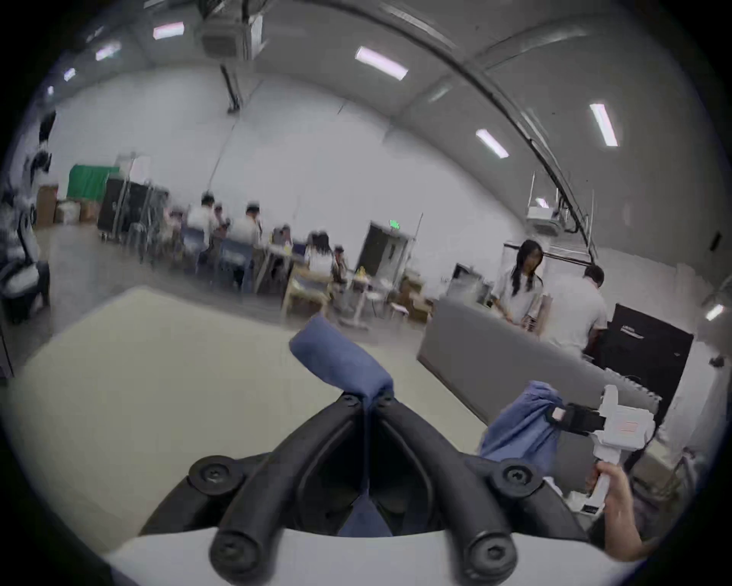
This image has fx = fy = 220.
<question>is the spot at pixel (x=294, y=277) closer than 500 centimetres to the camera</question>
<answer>yes</answer>
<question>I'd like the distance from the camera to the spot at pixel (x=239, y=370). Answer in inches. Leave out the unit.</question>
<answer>29.8</answer>
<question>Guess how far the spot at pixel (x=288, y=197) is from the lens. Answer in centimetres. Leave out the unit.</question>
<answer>522.9</answer>
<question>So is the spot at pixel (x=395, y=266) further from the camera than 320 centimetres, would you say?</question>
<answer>yes</answer>
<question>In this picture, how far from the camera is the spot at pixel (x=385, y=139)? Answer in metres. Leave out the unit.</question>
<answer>5.598</answer>
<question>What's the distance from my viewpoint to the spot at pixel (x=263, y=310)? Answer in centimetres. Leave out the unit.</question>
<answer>280.8</answer>
